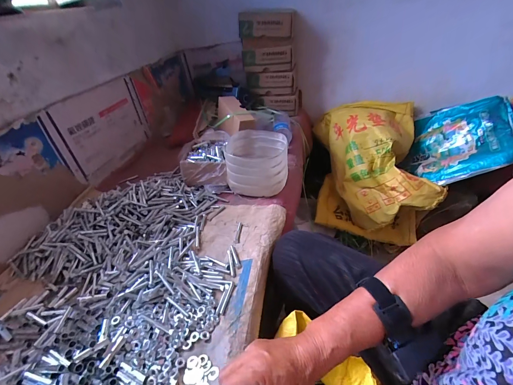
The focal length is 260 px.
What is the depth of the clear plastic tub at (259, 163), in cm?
68.4
